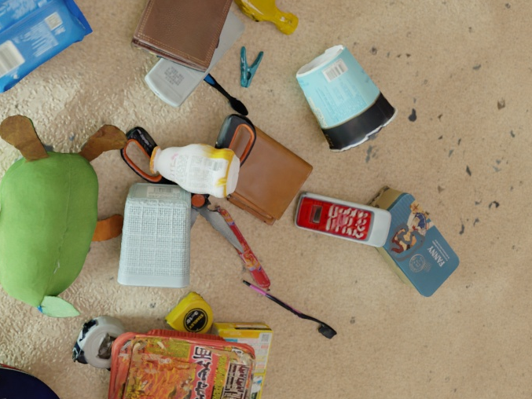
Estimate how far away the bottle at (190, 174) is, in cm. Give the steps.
Edges: (151, 159), (238, 176)
Real size across the view ≈ 11.2 cm
Size in pixels = √((238 − 151)² + (176 − 159)²) = 89 px
Focal length ≈ 720 px
Distance = focal length × real size / size in pixels = 720 × 11.2 / 89 = 90.6 cm
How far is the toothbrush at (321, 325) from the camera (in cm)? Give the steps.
Edges: (243, 280), (332, 338)
Real size across the view ≈ 15.8 cm
Size in pixels = √((332 − 243)² + (338 − 280)²) = 106 px
Distance = focal length × real size / size in pixels = 720 × 15.8 / 106 = 107.3 cm
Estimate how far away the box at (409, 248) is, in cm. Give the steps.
Edges: (373, 197), (444, 282)
Real size across the view ≈ 17.0 cm
Size in pixels = √((444 − 373)² + (282 − 197)²) = 111 px
Distance = focal length × real size / size in pixels = 720 × 17.0 / 111 = 110.3 cm
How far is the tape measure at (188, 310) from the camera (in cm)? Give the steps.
Edges: (165, 317), (213, 317)
Real size across the view ≈ 6.7 cm
Size in pixels = 213 − 165 = 48 px
Distance = focal length × real size / size in pixels = 720 × 6.7 / 48 = 100.5 cm
